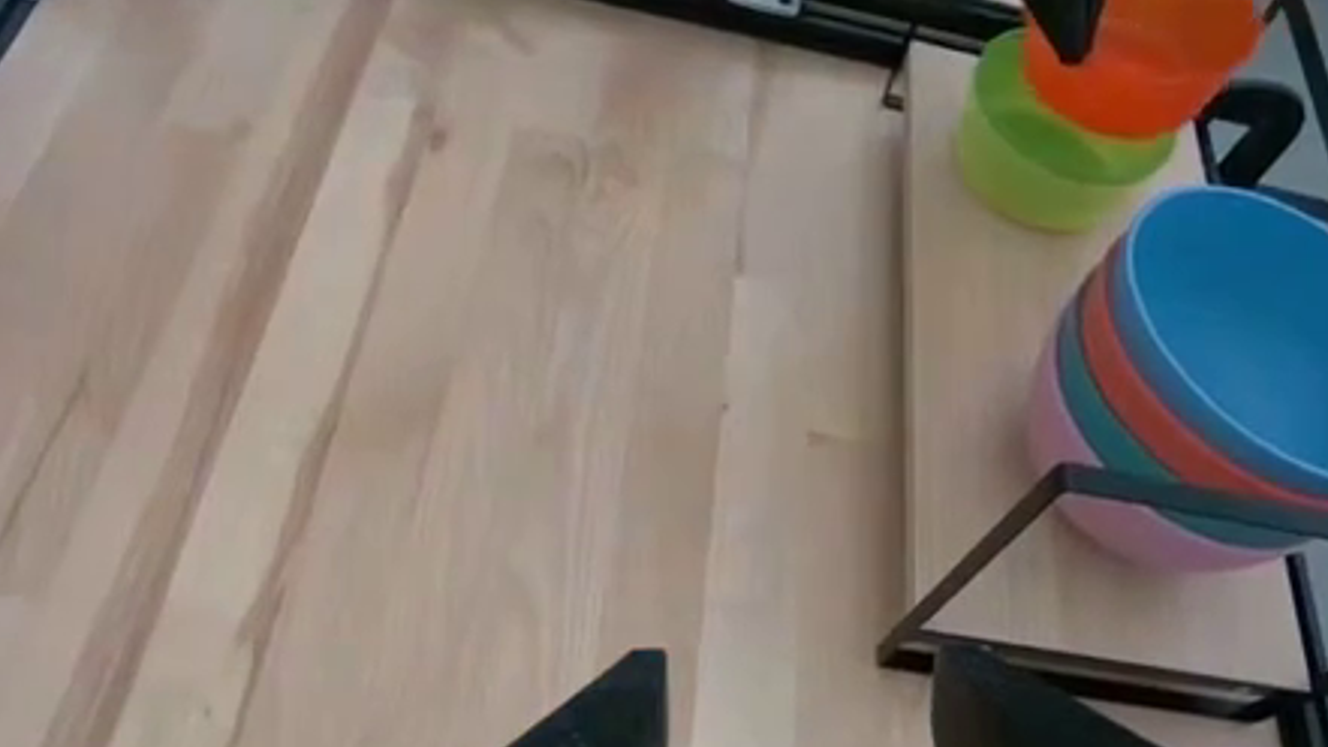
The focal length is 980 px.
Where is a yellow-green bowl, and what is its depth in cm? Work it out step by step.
Pixel: (1049, 170)
Opposite edges: (971, 95), (1122, 199)
Span in the image = √((1122 − 971)² + (199 − 95)²) = 183 px
Actual span ≈ 10.0 cm
Depth = focal length × actual span / span in the image = 980 × 10.0 / 183 = 53.6 cm
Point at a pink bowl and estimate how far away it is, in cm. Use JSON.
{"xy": [1136, 537], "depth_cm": 41.5}
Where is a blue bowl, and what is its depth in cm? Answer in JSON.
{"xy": [1284, 350], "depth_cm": 43.4}
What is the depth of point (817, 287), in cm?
56.5
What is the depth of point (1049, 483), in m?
0.325
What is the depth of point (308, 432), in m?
0.463
